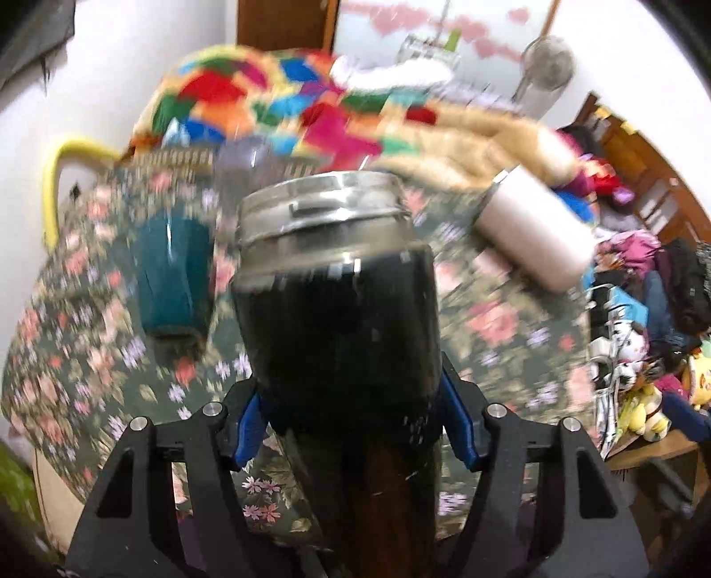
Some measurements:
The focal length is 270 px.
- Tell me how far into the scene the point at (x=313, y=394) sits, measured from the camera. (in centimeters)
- The camera sees the point at (x=313, y=394) at a depth of 7 cm.
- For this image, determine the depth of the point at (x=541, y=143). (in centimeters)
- The z-distance from the camera to the point at (x=541, y=143) is 48 cm.
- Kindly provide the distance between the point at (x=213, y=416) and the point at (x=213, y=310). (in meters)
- The distance of the point at (x=213, y=416) from the point at (x=213, y=310) is about 0.16 m.
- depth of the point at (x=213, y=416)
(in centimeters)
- The distance from the camera to the point at (x=213, y=416) is 7 cm.
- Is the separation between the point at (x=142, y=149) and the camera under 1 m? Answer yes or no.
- Yes
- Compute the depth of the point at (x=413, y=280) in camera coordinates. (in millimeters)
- The z-distance from the camera to the point at (x=413, y=280) is 73 mm.
